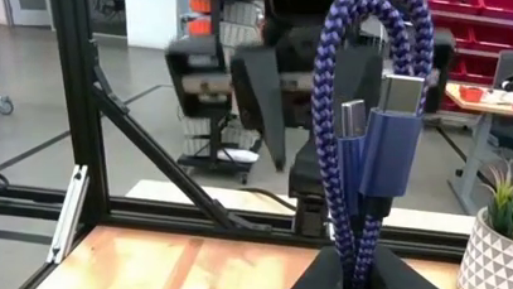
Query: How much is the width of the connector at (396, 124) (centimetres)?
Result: 1.1
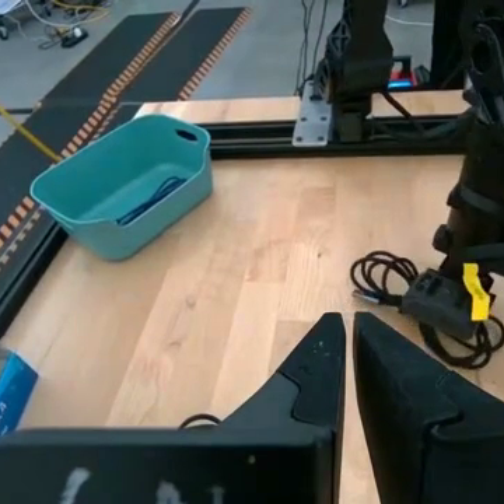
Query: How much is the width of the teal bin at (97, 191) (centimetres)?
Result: 21.1
